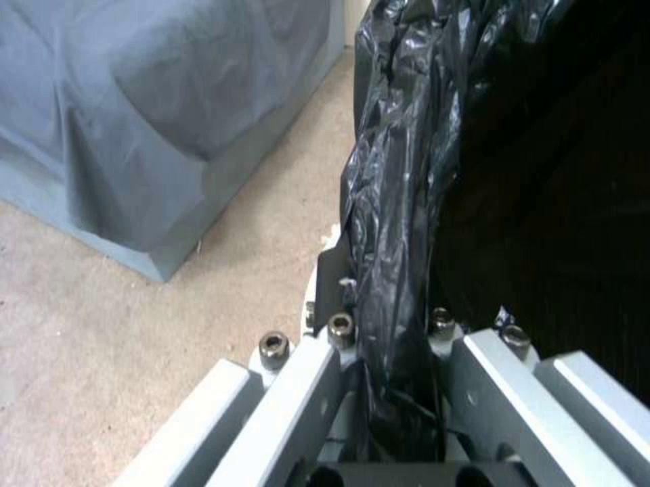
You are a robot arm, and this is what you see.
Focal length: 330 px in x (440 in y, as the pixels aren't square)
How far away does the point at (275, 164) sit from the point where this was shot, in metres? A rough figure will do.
The estimated depth of the point at (275, 164) from the camera is 0.73 metres.
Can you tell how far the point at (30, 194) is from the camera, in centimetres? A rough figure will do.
The point at (30, 194) has a depth from the camera of 62 centimetres.
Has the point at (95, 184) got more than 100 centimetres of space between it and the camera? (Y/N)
N
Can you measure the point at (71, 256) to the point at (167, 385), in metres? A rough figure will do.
The actual distance between the point at (71, 256) and the point at (167, 385) is close to 0.35 metres.
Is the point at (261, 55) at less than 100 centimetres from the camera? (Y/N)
Y
